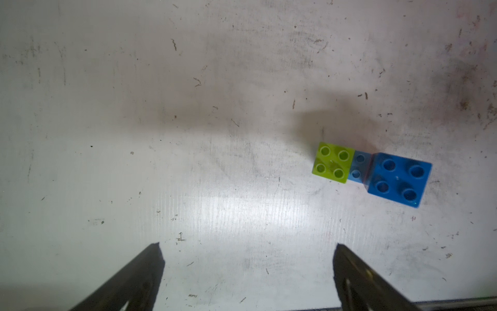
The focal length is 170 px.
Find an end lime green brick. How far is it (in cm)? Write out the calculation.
Pixel: (334, 156)
Opposite edges: (329, 178), (337, 145)
Size in pixels = sqrt((337 - 329)^2 + (178 - 145)^2) = 34 px
Real size ≈ 3.4 cm
Depth = focal length * real size / size in pixels = 170 * 3.4 / 34 = 17.0 cm
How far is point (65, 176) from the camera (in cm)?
18.8
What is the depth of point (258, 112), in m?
0.206
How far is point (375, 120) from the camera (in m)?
0.227
